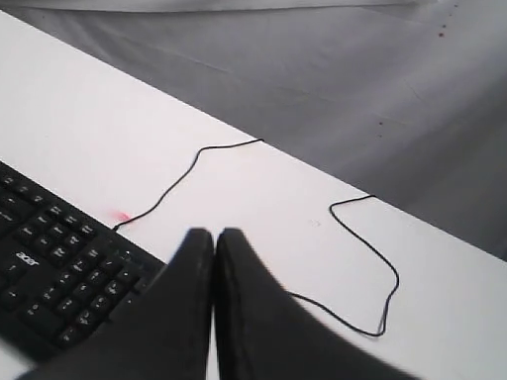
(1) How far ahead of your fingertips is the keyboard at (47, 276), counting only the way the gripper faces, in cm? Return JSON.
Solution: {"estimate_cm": 26.5}
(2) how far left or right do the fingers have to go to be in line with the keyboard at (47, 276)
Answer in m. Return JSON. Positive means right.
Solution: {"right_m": -0.139}
